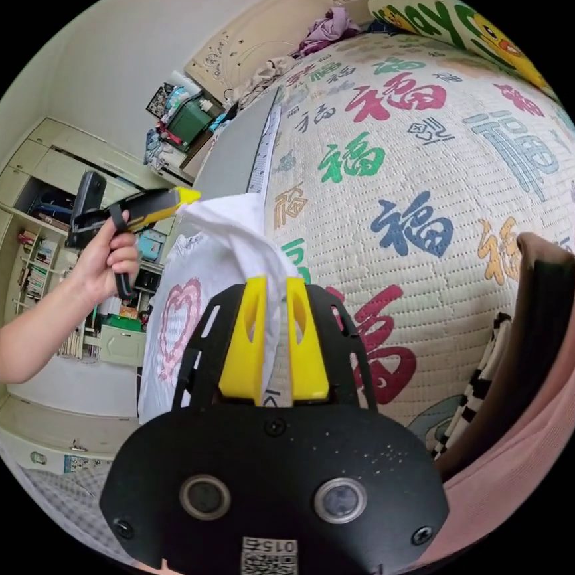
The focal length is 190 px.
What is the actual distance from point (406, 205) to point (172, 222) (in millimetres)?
3402

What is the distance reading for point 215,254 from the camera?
17.88 inches

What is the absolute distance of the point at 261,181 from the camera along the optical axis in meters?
0.45

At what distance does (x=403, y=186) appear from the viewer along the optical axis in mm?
223

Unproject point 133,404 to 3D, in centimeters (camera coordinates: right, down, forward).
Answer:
(-266.3, 205.4, 217.4)

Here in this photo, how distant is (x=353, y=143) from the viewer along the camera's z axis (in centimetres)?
29.4

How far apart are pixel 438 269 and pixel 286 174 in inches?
15.06

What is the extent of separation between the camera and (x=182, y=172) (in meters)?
1.85

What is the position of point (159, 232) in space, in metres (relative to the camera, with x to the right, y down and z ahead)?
(-2.050, -0.892, 2.497)

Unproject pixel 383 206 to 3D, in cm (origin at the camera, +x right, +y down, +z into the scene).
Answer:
(14.0, -11.6, 23.6)

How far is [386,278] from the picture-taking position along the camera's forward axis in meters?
0.21

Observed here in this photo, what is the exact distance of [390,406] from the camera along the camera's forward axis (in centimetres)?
16.8

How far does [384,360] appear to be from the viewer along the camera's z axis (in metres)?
0.19

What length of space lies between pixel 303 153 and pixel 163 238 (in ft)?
10.09

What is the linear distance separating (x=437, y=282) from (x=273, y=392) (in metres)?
0.27

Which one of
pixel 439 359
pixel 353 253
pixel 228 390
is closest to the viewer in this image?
pixel 228 390

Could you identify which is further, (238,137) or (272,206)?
(238,137)

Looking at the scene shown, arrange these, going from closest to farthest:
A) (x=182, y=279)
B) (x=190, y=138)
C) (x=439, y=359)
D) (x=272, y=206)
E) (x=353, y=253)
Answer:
(x=439, y=359) → (x=353, y=253) → (x=272, y=206) → (x=182, y=279) → (x=190, y=138)

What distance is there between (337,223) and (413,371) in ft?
0.74

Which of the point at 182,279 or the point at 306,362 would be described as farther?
the point at 182,279

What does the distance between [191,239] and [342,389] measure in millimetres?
677

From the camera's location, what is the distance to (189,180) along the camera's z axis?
1961mm

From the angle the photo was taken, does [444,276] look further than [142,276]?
No
